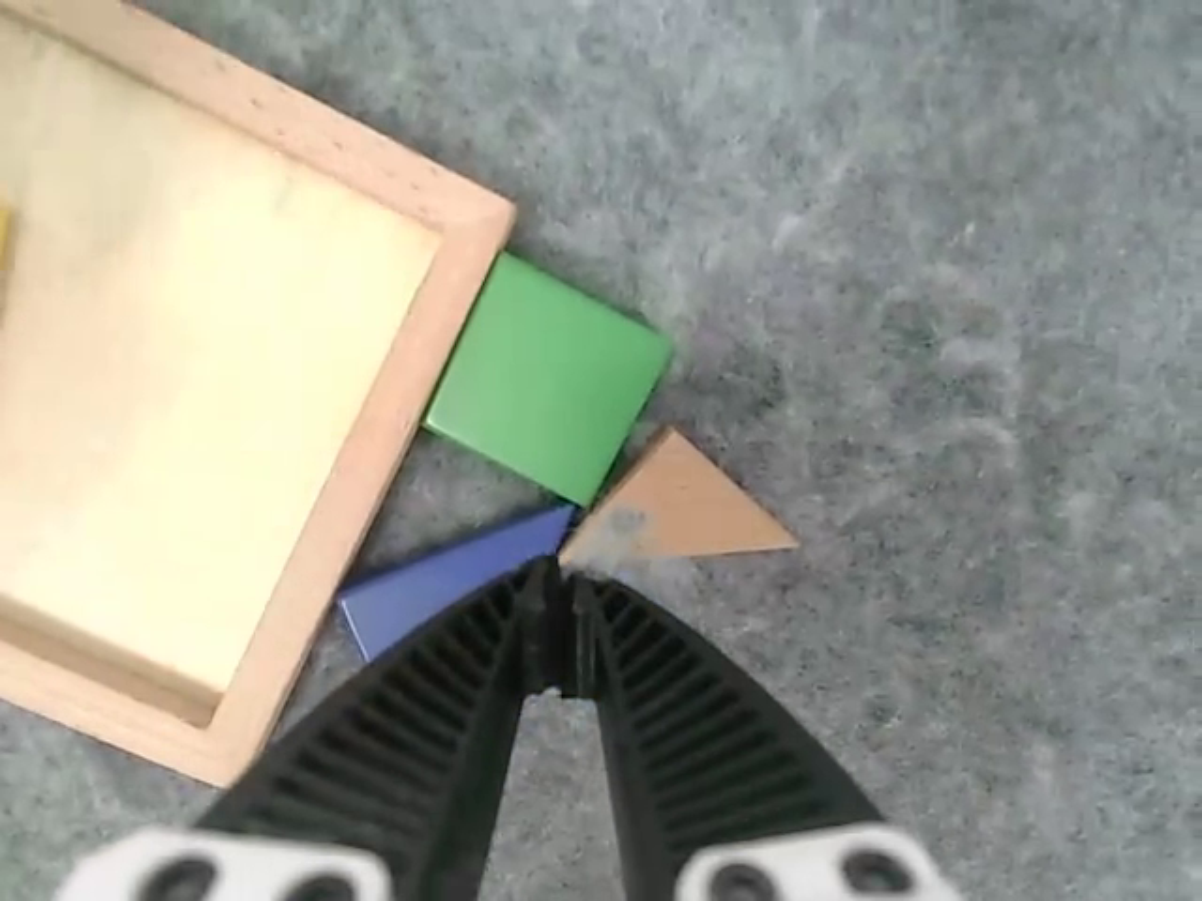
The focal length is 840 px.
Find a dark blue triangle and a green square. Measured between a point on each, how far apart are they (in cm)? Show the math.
Dark blue triangle: pixel (399, 599), depth ≈ 16.3 cm
Green square: pixel (549, 380), depth ≈ 16.3 cm
Difference in the image plane ≈ 5.1 cm
Depth difference = 16.3 - 16.3 = 0.0 cm
Distance = √(difference in the image plane² + depth difference²) = √(5.1² + 0.0²) = 5.1 cm
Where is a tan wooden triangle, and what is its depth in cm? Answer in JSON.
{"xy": [673, 507], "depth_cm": 16.5}
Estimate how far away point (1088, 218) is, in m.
0.170
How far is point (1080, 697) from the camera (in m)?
0.181
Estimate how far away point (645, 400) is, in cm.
16.6
